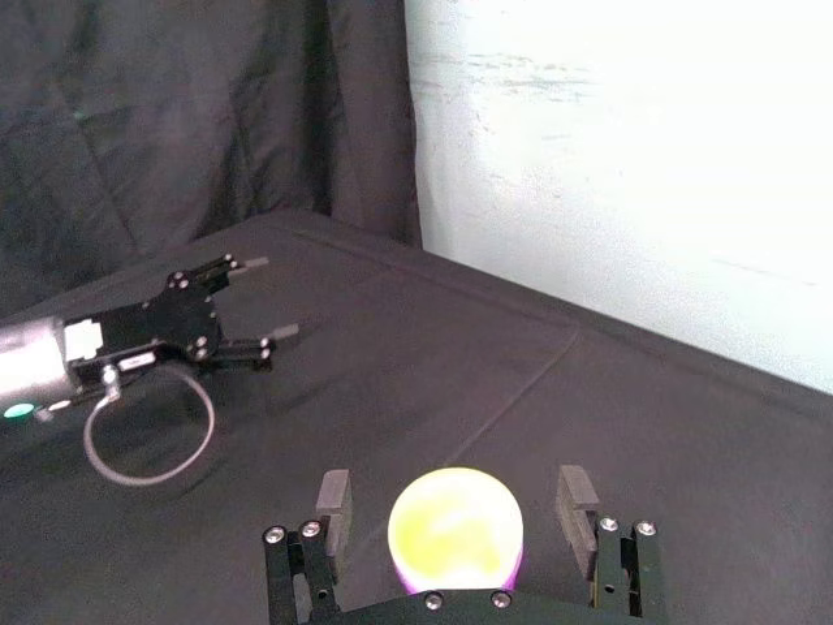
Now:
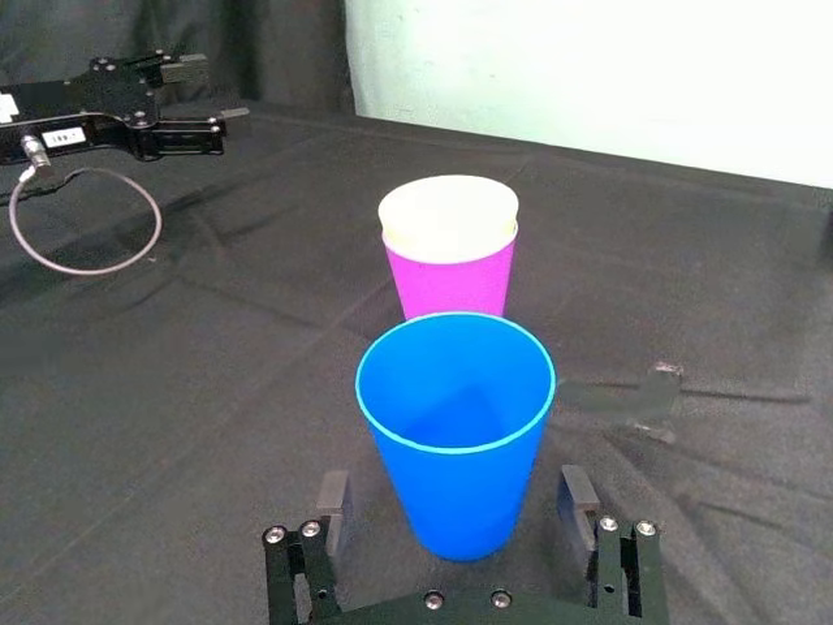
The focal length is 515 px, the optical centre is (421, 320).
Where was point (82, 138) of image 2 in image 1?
[152, 359]
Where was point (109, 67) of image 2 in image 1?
[183, 283]
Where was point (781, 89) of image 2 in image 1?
out of view
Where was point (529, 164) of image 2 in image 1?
[578, 340]
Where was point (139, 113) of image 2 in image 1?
[201, 340]
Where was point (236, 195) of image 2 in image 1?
[293, 352]
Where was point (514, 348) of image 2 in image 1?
out of view
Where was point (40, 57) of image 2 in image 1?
[144, 189]
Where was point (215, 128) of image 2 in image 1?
[266, 352]
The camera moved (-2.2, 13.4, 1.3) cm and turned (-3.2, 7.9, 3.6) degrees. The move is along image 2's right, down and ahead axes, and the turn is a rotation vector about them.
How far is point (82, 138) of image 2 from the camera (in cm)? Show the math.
Same point in image 1: (152, 359)
Lens distortion: small
Corrected for the turn = (152, 359) rotated by (3.2, -7.9, -3.6) degrees = (58, 353)
Shift in y = 353 − 138 = 215 px
Pixels from centre = 353 − 320 = 33 px
Depth = (focal length × move down − pixels from centre × move ahead) ÷ shift = (515 × 13.4 − 33 × 1.3) ÷ 215 = (6901 − 42.9) ÷ 215 = 6858.1 ÷ 215 = 31.9 cm
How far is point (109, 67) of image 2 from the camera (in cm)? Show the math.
Same point in image 1: (183, 283)
Lens distortion: small
Corrected for the turn = (183, 283) rotated by (3.2, -7.9, -3.6) degrees = (86, 269)
Shift in y = 269 − 67 = 202 px
Pixels from centre = 269 − 320 = -51 px
Depth = (focal length × move down − pixels from centre × move ahead) ÷ shift = (515 × 13.4 − (-51) × 1.3) ÷ 202 = (6901 − (-66.3)) ÷ 202 = 6967.3 ÷ 202 = 34.5 cm
